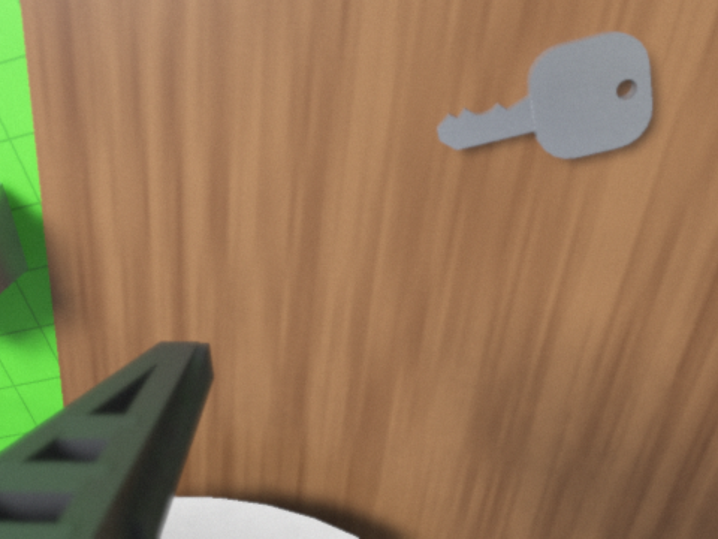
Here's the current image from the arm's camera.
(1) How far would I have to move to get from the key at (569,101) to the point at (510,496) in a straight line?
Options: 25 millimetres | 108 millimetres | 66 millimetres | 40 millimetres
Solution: 108 millimetres
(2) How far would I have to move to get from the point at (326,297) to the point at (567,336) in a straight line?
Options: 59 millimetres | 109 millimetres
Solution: 59 millimetres
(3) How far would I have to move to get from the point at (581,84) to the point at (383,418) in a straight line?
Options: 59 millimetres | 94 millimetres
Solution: 94 millimetres
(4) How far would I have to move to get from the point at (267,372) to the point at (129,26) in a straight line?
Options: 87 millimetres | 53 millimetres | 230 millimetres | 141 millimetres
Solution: 87 millimetres
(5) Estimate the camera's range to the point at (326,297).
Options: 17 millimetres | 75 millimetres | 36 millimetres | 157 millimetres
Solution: 157 millimetres
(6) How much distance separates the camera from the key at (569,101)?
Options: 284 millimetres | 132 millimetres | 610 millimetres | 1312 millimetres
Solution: 132 millimetres
